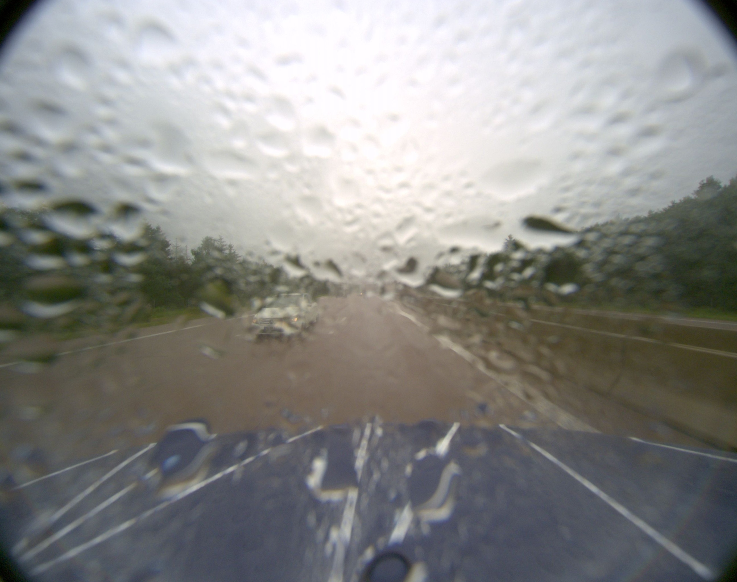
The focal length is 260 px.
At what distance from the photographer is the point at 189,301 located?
38.1m

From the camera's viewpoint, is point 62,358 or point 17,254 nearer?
point 62,358

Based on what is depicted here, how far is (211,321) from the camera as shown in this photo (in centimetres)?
1658

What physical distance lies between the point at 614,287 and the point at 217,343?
57.7 metres

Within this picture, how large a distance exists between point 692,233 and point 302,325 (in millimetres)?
53066

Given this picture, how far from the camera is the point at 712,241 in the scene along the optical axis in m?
33.1

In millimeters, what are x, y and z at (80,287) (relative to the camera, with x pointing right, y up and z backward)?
(-26308, 570, -23561)

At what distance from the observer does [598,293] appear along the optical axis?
5006 centimetres

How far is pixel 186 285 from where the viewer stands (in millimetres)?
39537

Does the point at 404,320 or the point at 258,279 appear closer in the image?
the point at 404,320

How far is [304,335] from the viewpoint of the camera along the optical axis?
909cm

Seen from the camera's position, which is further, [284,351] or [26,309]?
[26,309]

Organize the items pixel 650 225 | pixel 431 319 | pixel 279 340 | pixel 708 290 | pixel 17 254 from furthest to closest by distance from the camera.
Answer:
1. pixel 650 225
2. pixel 708 290
3. pixel 17 254
4. pixel 431 319
5. pixel 279 340

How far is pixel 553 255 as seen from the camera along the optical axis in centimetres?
6180

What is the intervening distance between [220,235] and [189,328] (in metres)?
38.6

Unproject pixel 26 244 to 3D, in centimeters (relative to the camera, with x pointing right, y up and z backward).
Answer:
(-2290, 326, -1723)

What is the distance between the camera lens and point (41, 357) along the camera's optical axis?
7.69 m

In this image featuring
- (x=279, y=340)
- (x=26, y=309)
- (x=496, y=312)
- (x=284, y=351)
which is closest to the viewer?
(x=284, y=351)

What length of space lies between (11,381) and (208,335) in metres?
5.46

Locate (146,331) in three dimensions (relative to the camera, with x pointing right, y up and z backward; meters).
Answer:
(-11.04, -1.86, -12.81)

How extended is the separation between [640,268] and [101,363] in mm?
63791

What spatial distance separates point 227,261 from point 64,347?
132ft

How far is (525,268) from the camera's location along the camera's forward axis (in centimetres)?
7109
